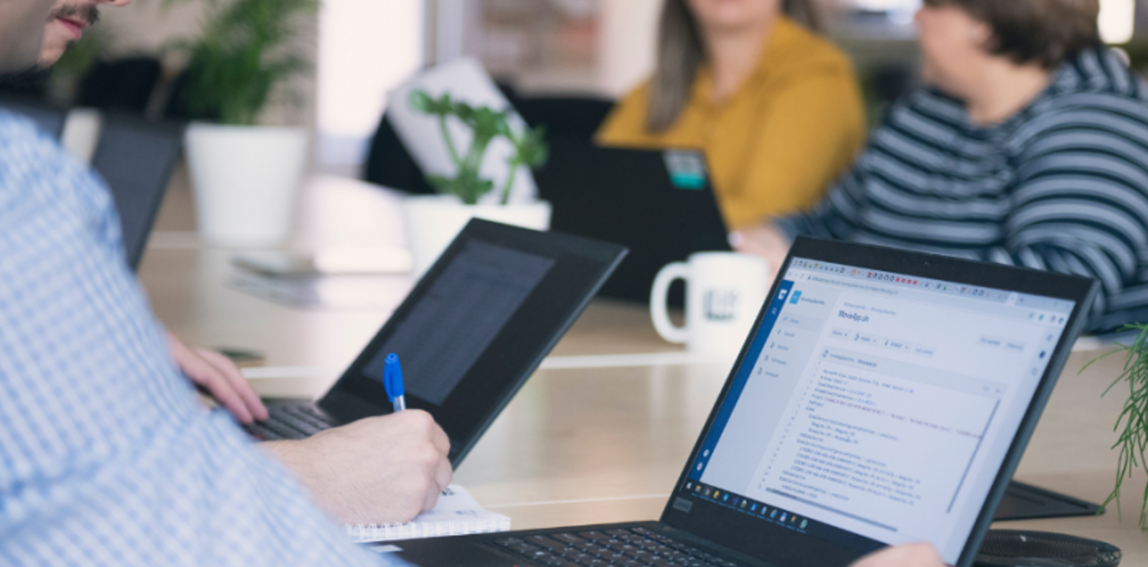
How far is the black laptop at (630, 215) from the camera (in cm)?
175.3
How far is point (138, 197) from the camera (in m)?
1.80
